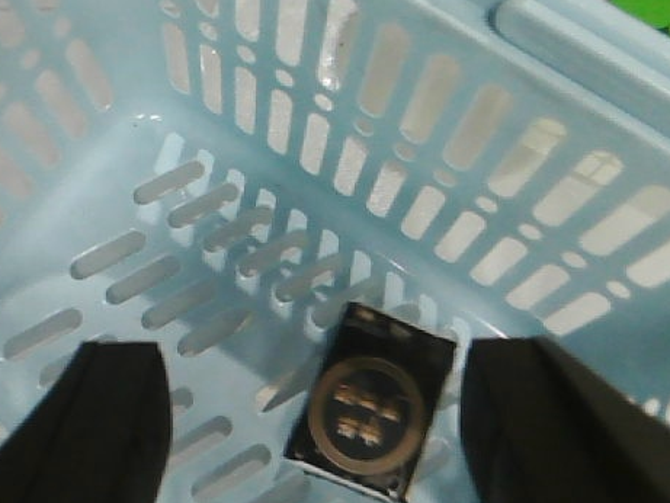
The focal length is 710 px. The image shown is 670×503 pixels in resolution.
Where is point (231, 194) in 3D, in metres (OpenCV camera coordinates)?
(-0.052, -0.029, 0.357)

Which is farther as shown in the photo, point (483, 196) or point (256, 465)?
point (256, 465)

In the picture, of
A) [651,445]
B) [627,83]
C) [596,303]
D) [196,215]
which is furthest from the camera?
[196,215]

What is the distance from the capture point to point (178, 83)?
339mm

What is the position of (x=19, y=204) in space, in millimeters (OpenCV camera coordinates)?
(-144, -21, 320)

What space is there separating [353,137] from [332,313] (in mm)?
95

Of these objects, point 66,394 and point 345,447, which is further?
point 345,447

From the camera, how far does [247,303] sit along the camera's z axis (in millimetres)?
343

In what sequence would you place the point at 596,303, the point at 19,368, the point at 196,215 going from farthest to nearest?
1. the point at 196,215
2. the point at 19,368
3. the point at 596,303

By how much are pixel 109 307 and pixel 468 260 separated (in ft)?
0.549

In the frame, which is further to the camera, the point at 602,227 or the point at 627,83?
the point at 602,227

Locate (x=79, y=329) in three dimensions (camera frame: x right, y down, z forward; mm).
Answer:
(-119, 36, 331)

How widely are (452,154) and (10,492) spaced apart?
20.7cm

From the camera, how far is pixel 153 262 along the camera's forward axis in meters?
0.344

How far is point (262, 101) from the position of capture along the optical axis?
0.308 meters

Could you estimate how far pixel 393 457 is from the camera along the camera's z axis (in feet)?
1.004

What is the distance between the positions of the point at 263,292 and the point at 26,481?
0.264m

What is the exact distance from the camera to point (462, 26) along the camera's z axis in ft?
0.674

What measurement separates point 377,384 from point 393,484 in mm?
40

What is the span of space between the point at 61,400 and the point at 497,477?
5.8 cm

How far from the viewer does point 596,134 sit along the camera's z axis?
0.692 ft

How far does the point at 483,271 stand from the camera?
325 millimetres

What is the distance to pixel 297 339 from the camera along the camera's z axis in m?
0.342
